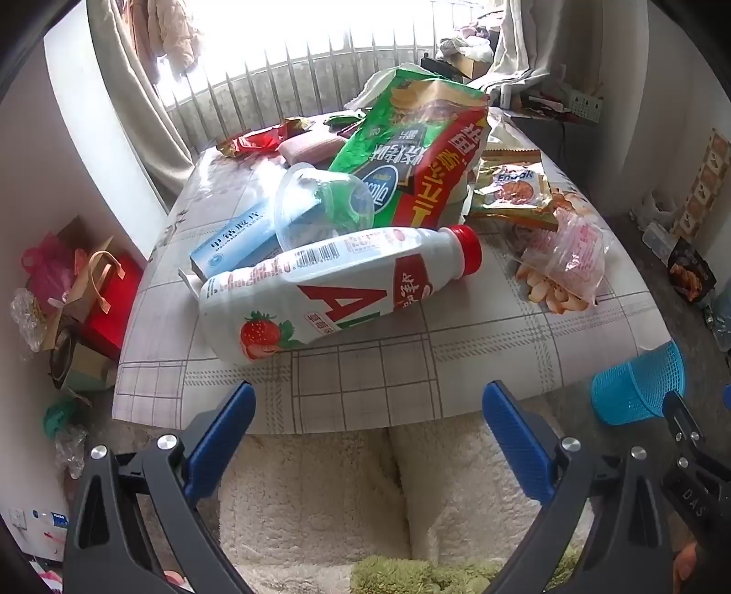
pixel of the strawberry milk bottle = (329, 293)
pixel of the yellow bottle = Yellow bottle not found
pixel (315, 250) distance to camera (centimetres) = 17.4
